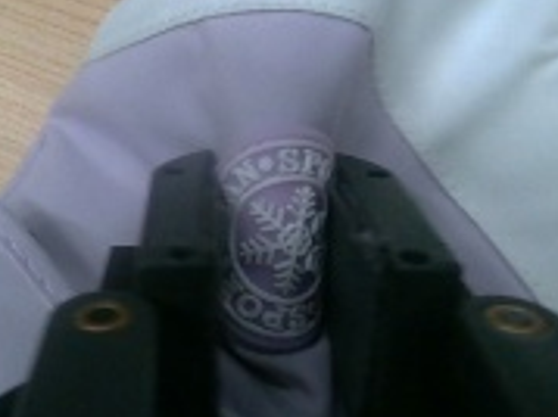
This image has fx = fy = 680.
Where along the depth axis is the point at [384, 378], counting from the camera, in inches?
Somewhere near 3.1 inches.

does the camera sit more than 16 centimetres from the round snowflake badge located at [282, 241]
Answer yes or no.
No.

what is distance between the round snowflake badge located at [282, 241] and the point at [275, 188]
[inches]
That's roughly 0.3 inches.

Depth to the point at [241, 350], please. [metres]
Roughly 0.093 metres from the viewpoint.

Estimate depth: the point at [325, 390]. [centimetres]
Maybe 9.2 centimetres.

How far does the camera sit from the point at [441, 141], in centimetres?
Estimated at 10.7 centimetres.

